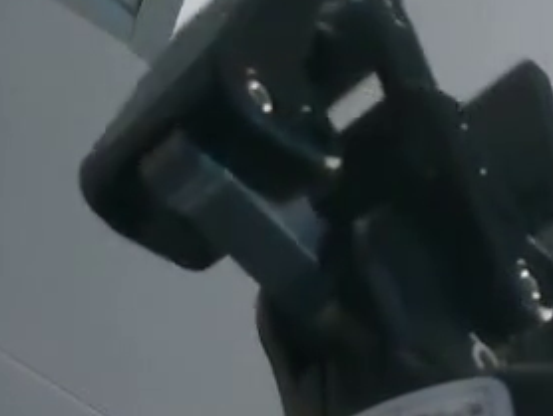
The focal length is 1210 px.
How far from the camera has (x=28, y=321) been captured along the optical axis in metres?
1.366

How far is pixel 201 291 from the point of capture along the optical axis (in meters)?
1.343

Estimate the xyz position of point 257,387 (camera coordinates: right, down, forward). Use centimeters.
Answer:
(-2.1, 20.0, 134.7)

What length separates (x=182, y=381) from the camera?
1355mm

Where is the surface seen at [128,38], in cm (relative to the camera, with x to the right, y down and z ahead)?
(-5.8, -6.6, 47.4)

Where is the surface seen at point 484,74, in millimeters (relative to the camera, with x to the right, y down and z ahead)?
(223, -143, 1301)

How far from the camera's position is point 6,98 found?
4.413 feet

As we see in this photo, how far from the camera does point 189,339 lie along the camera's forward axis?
4.428 ft

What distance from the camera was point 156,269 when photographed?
1.346 metres

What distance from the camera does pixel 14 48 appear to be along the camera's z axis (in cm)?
133.9

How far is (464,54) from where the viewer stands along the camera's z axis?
130.1cm

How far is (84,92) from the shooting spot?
4.381 feet
